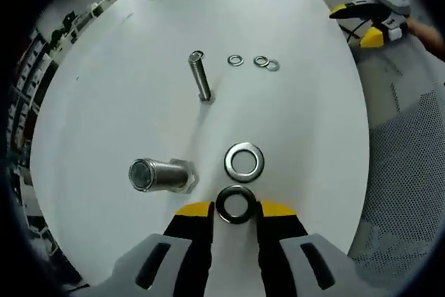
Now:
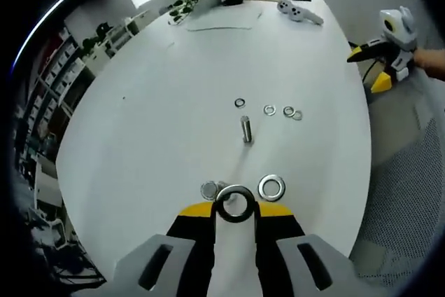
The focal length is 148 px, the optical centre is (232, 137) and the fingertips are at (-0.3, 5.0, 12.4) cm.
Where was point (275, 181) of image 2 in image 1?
[249, 152]
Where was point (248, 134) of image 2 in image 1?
[205, 89]
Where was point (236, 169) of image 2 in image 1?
[192, 138]
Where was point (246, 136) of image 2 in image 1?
[203, 93]
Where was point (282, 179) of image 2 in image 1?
[259, 149]
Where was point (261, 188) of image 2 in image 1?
[229, 162]
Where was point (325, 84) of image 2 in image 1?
[304, 37]
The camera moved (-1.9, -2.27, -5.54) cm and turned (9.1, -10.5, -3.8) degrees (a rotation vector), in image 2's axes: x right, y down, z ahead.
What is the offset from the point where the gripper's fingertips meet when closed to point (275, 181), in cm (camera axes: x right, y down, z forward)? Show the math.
In image 1: (249, 152)
Lens distortion: small
With the camera's turn undone = (249, 152) rotated by (-9.1, 10.5, 3.8) degrees = (276, 180)
Disparity in x = 276 - 275 = 1 px, too small to triangulate
Depth by eye ~ 18.6 cm
Right of the camera ~ 5.7 cm
Down from the camera ~ 5.9 cm
From the fingertips = (right, down, depth) - fingertips = (5.7, 5.9, 18.6) - (-0.3, 5.0, 12.4) = (6.0, 0.9, 6.2) cm
Between the fingers? no
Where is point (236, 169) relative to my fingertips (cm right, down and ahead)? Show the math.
In image 1: (192, 138)
Lens distortion: small
With the camera's turn undone = (192, 138) rotated by (-9.1, 10.5, 3.8) degrees = (219, 160)
Disparity in x = 219 - 236 = -17 px
Pixels from centre = 219 - 232 = -13 px
Depth = (focal length * move right - pixels from centre * move ahead) / disparity = (148 * (-1.9) - (-13) * (-5.54)) / (-17) = (-281.2 - 72.02) / (-17) = -353.22 / (-17) = 20.8 cm
Right of the camera = (x - centre x) * depth / focal length = (236 - 232) * 20.8 / 148 = 0.6 cm
Down from the camera = (y - centre y) * depth / focal length = (169 - 137) * 20.8 / 148 = 4.5 cm
From the fingertips = (right, down, depth) - fingertips = (0.6, 4.5, 20.8) - (-0.3, 5.0, 12.4) = (0.9, -0.5, 8.4) cm
Between the fingers? no
